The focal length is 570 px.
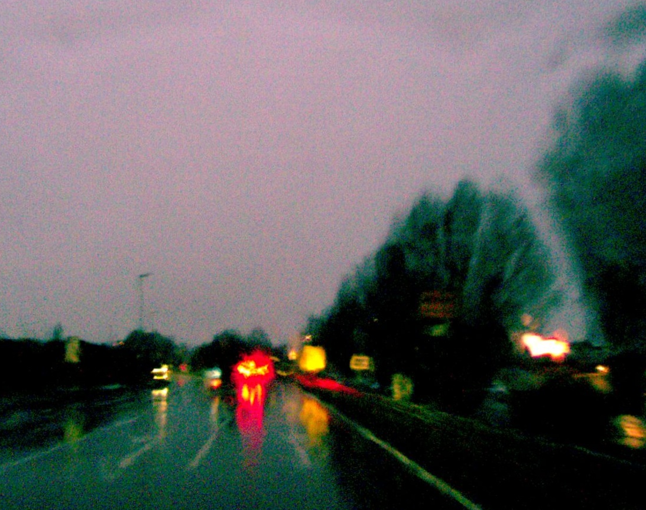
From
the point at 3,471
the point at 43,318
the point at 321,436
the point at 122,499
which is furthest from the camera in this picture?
the point at 321,436

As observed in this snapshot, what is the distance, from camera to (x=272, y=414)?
61766 millimetres

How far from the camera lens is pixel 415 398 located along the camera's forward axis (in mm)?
12662

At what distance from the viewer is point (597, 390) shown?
21.1 m

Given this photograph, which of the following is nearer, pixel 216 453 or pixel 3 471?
pixel 3 471

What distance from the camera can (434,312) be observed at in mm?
12363

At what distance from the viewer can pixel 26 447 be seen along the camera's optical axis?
30647mm

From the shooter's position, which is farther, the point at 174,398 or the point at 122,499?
the point at 174,398

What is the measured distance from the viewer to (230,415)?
3198cm

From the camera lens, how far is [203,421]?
104 feet

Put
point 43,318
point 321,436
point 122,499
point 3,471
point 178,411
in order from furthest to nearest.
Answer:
point 321,436
point 43,318
point 178,411
point 3,471
point 122,499

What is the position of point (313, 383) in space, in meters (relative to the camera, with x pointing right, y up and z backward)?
(-0.89, -10.28, -45.58)

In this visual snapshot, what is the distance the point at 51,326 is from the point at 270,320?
17.6 metres

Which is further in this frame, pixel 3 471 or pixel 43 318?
pixel 43 318

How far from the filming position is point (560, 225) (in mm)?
8672

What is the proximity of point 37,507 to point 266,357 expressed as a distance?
58.0m

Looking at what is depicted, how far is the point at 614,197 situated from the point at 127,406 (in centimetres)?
3696

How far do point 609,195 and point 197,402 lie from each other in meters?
27.5

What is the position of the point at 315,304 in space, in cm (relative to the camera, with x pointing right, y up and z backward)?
(-72, -401, -4659)

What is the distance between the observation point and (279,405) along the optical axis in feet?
170

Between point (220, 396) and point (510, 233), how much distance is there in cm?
1939

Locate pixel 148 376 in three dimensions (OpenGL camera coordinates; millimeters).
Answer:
(-14188, -9550, -44201)

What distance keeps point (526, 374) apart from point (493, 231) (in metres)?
9.42
